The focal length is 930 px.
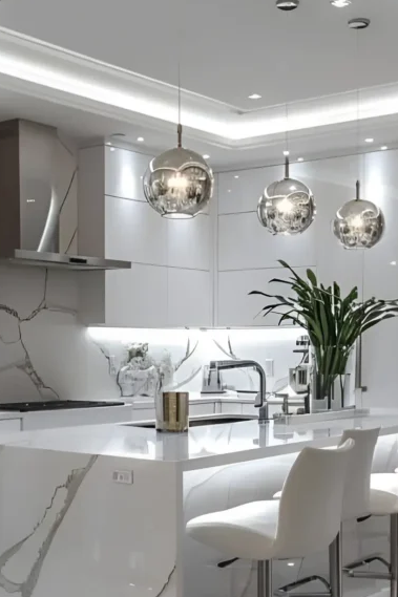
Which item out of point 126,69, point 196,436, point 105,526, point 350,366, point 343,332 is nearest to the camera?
point 105,526

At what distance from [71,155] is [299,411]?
119 inches

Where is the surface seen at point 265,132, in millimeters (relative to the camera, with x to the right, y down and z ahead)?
(485, -1208, 7001)

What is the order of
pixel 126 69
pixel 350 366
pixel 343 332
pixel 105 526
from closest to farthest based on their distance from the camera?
1. pixel 105 526
2. pixel 343 332
3. pixel 126 69
4. pixel 350 366

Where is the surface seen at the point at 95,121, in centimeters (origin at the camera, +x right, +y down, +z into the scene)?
(-67, -113, 614)

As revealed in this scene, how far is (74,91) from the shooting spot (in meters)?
5.93

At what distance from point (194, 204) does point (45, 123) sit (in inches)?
107

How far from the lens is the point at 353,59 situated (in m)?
5.46

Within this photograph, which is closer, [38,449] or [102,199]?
[38,449]

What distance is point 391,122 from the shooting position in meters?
6.24

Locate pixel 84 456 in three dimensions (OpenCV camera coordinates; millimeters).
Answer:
(-372, 514, 2992)

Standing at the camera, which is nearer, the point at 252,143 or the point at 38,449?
the point at 38,449

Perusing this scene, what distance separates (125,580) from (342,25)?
10.4ft

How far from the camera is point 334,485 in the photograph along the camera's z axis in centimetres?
303

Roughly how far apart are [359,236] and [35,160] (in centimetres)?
233

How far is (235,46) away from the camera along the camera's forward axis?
522 centimetres

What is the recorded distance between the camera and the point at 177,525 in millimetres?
2707

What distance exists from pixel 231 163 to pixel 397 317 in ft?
5.95

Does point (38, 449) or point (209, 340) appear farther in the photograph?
point (209, 340)

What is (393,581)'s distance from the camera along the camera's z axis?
4002mm

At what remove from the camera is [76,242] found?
676 centimetres

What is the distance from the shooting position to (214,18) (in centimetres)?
476

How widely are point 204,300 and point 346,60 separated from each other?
2.56 meters
